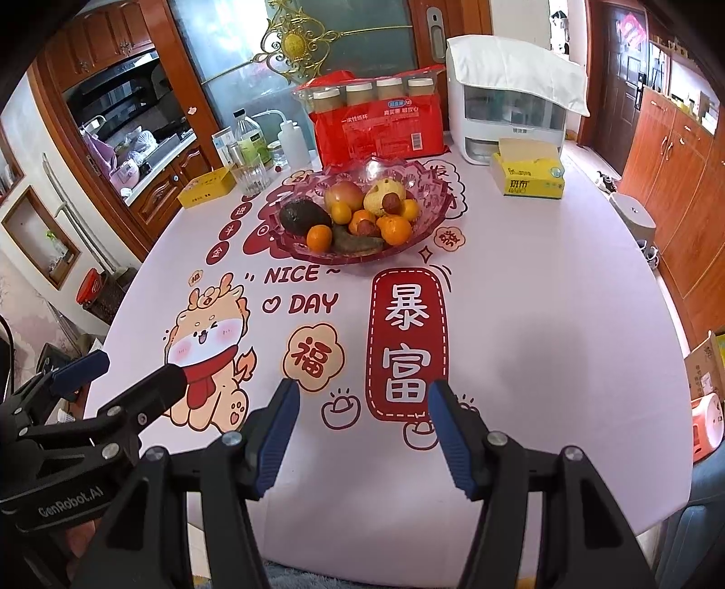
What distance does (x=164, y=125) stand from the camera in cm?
147.4

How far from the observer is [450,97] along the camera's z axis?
0.452m

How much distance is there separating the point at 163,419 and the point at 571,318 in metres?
0.604

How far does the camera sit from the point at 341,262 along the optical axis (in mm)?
319

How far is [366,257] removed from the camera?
0.313 m

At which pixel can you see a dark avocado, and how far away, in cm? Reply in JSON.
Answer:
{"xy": [301, 219], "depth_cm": 37.2}

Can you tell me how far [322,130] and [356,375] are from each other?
19.19 inches

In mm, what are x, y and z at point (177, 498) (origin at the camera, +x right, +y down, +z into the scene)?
(-60, 60, 59)

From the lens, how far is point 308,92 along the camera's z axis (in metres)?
0.425

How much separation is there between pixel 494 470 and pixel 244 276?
0.456m

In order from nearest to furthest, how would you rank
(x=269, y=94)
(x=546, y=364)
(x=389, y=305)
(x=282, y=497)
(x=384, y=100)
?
(x=282, y=497) < (x=546, y=364) < (x=389, y=305) < (x=384, y=100) < (x=269, y=94)

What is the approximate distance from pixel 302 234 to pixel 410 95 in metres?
0.391

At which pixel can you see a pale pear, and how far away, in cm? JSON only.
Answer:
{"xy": [378, 199], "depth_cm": 39.6}

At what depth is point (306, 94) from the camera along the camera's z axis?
42.8 centimetres

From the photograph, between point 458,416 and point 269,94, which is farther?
point 269,94

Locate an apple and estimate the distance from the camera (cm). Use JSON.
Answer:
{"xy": [344, 194], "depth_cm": 41.0}

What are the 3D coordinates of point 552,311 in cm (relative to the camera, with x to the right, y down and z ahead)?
(25.1, -0.1, 30.8)

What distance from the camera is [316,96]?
0.427m

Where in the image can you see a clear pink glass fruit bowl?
(431, 212)

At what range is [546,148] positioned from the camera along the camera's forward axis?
38.2cm

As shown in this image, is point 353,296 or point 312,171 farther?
point 312,171
